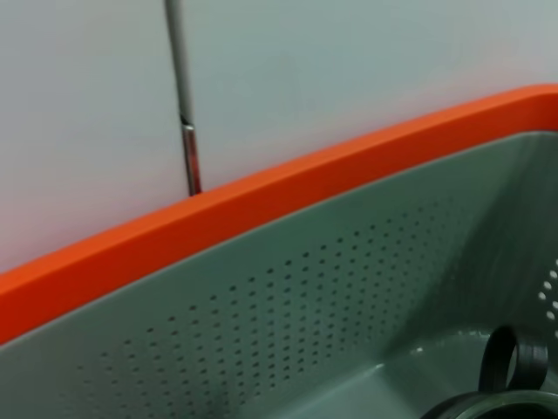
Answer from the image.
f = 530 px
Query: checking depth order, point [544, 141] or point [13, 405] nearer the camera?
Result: Point [13, 405].
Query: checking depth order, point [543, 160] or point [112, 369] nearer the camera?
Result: Point [112, 369].
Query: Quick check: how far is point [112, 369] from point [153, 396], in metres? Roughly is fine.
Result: 0.04 m.
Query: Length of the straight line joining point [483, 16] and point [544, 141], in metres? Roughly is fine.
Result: 0.08 m.
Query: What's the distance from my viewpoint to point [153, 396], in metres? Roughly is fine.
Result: 0.26 m.
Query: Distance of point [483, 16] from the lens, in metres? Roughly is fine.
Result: 0.25 m.
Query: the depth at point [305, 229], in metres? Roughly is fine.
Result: 0.25 m.
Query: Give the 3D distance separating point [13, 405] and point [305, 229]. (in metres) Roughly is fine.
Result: 0.14 m.
